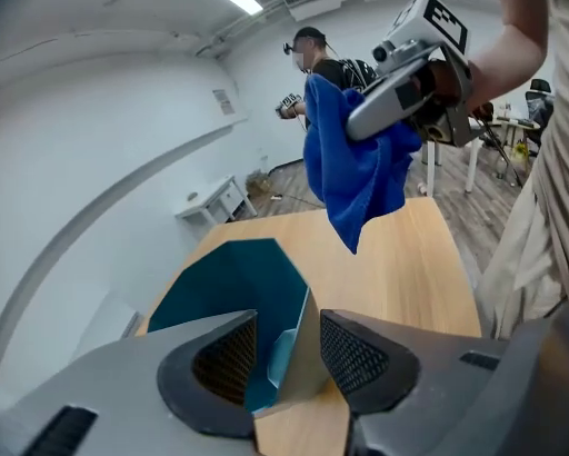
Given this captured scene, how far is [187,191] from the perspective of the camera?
2262 mm

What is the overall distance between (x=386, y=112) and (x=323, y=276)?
0.46 m

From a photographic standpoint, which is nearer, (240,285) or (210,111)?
(240,285)

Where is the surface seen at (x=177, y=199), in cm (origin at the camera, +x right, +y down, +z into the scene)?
(-148.1, -39.4, 210.7)

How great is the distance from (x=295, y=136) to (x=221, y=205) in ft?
7.86

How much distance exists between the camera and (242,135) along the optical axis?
11.418ft

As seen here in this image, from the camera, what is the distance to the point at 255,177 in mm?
3421

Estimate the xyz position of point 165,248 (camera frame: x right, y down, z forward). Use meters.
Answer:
(-1.514, 0.255, 1.887)

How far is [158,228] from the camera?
1.84 m

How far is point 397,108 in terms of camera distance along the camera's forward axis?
0.336 feet

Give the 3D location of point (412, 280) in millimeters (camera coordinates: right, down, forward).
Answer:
(336, 139, 364)

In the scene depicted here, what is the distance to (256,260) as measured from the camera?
0.26 m

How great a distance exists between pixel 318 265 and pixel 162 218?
2.17 meters

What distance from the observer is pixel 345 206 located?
155 mm

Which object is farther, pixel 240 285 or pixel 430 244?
pixel 430 244

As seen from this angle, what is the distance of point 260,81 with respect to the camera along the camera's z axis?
119.31 inches

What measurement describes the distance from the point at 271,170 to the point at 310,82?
14.696 ft

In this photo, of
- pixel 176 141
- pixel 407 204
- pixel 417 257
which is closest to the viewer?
pixel 417 257

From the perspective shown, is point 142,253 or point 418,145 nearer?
point 418,145

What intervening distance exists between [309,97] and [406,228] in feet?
1.79

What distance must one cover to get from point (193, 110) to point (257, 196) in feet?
6.46

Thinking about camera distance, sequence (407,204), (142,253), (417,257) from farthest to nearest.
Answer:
(142,253) > (407,204) > (417,257)

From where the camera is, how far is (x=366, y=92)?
15.4 cm
